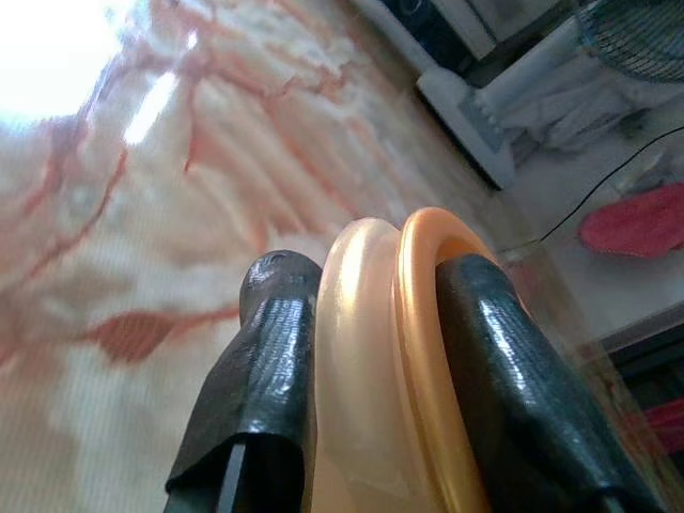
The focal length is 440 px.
1. Given pixel (557, 34) and pixel (354, 417), return the one farther from the camera. Tell me briefly.
Out of pixel (557, 34) and pixel (354, 417), the one further from the camera is pixel (557, 34).
2. Give me the depth of pixel (32, 466). Use cm. A rough figure will do. Tell me briefly.
The camera is separated from pixel (32, 466) by 9 cm.
3. From the camera's point of view, is pixel (39, 97) or pixel (48, 468) farther away? Tell me briefly.
From the camera's viewpoint, the farther of pixel (48, 468) and pixel (39, 97) is pixel (39, 97).
4. Looking at this photo, what's the depth of pixel (486, 335), in cm? A rough figure will do. Tell me briefly.
Pixel (486, 335) appears at a camera distance of 6 cm.
